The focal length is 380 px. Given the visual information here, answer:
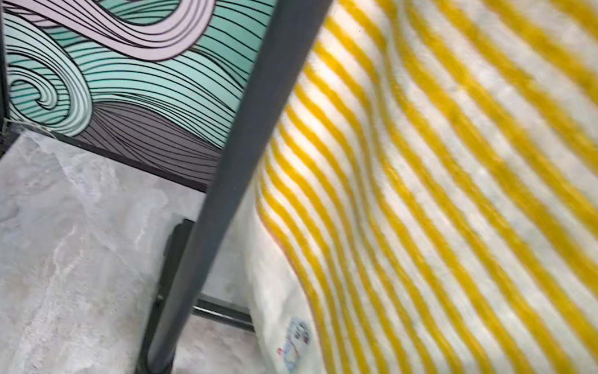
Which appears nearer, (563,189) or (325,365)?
(563,189)

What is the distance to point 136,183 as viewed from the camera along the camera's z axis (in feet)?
1.75

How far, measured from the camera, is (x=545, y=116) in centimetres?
18.7

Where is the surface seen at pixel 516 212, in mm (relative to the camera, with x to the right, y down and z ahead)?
(100, 12, 192)

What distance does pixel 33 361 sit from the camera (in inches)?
12.96

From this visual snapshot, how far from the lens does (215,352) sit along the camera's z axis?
42.6 cm

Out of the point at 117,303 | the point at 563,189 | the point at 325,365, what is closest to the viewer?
the point at 563,189

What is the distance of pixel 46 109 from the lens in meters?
0.53

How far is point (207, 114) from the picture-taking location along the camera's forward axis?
0.55 metres

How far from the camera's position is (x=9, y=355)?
323mm

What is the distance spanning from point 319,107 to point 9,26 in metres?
0.44

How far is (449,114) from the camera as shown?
0.22 meters

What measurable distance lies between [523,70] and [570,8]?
0.03 meters

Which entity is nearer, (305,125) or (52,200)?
(305,125)

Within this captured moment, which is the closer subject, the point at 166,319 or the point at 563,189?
the point at 563,189

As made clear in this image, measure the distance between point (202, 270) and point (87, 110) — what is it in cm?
40.5

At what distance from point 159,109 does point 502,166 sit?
465 millimetres

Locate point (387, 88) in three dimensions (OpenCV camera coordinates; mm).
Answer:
(53, -56, 255)

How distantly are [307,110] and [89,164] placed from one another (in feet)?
1.21

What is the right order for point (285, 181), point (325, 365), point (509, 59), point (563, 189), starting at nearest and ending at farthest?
point (563, 189)
point (509, 59)
point (325, 365)
point (285, 181)

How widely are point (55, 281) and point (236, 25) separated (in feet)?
1.16

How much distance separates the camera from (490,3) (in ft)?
0.67

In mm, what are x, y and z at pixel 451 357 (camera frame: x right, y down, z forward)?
(81, 87, 209)
